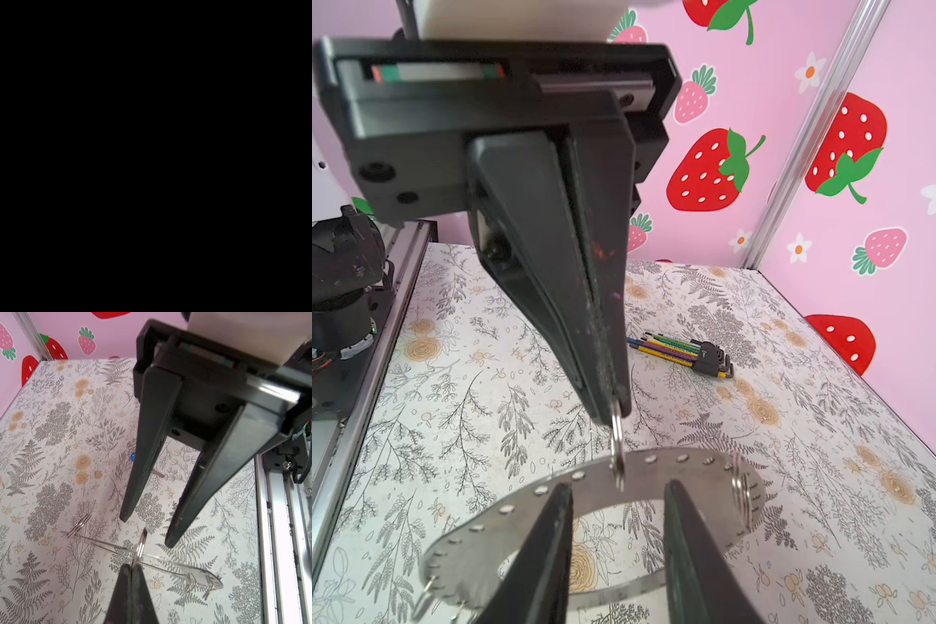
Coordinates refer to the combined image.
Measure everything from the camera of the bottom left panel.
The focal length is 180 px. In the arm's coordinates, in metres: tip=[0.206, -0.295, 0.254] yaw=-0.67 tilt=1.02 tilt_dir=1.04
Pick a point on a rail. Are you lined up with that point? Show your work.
Rail: pixel (280, 528)
Going straight down, the gripper lands at: (164, 581)
Error right in the image ≈ 0.199 m
Error up in the image ≈ 0.068 m
Image right, in the arm's axes = (cos(yaw), sin(yaw)) = (cos(-0.67), sin(-0.67)) = (0.784, -0.621)
Image up, in the arm's axes = (-sin(yaw), cos(yaw)) = (0.621, 0.784)
Move = error right × image right + error up × image up = 0.199 × (0.784, -0.621) + 0.068 × (0.621, 0.784) = (0.198, -0.070) m
Goal = tip + move = (0.206, -0.295) + (0.198, -0.070) = (0.404, -0.365) m
Length of the move = √(0.198² + (-0.070)²) = 0.210 m
Lined up (within 0.02 m)? 0.210 ≥ 0.02, so no
